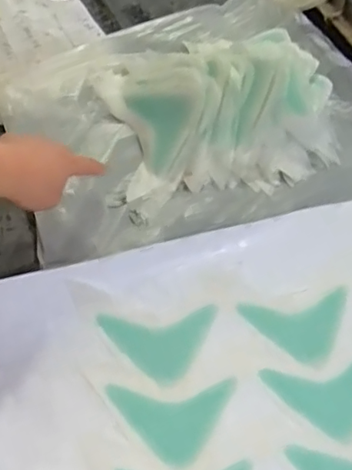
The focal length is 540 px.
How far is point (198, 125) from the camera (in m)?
0.64
